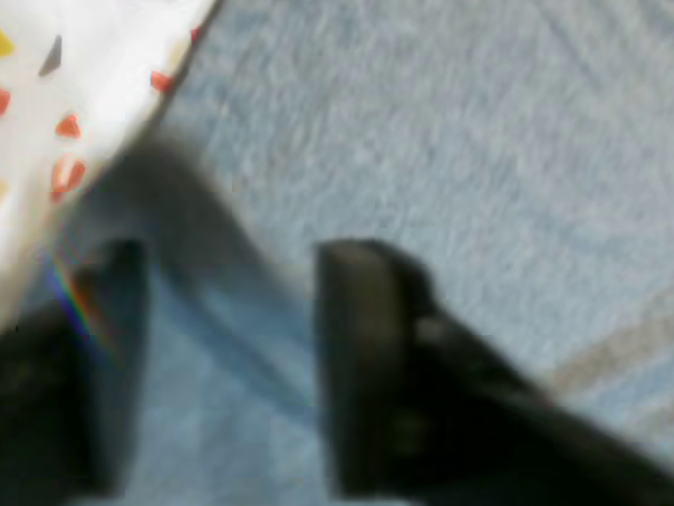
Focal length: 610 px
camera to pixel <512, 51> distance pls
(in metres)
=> It's roughly 0.270 m from the lens.
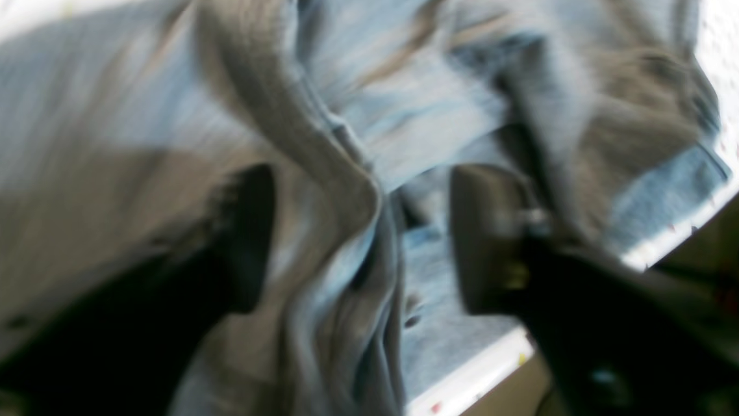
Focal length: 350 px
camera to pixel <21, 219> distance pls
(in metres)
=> It's roughly 0.130 m from the lens.
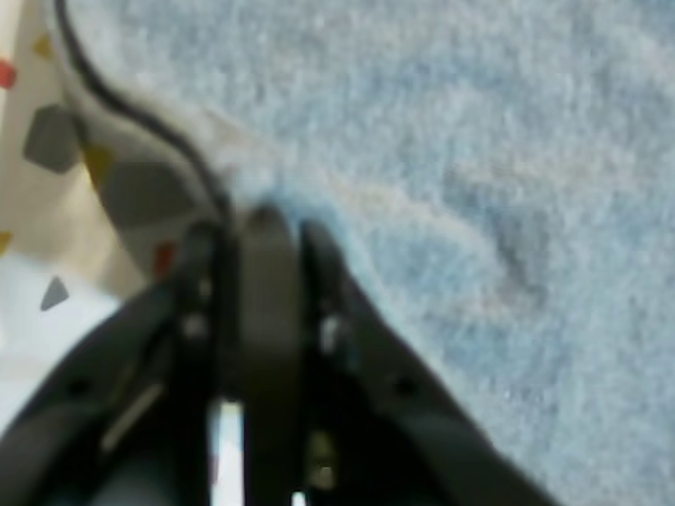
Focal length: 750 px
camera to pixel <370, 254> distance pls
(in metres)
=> It's roughly 0.168 m from the lens.
